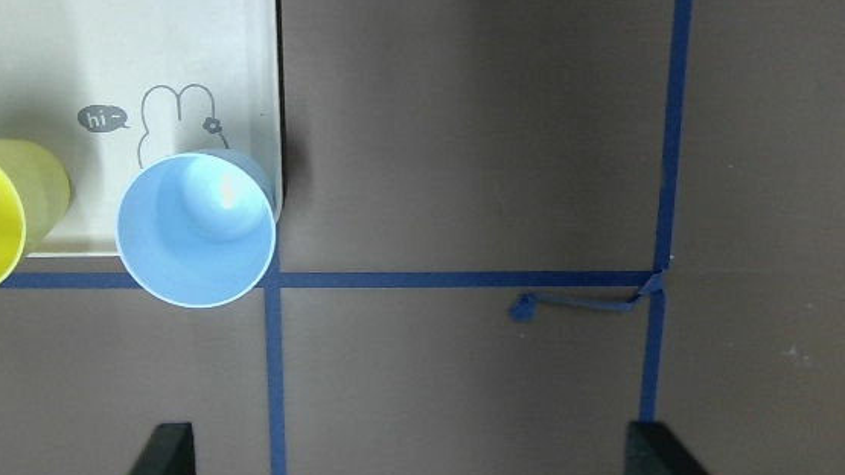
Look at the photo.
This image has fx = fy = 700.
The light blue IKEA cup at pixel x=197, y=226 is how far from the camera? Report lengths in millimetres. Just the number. 395
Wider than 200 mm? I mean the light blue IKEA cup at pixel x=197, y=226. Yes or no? no
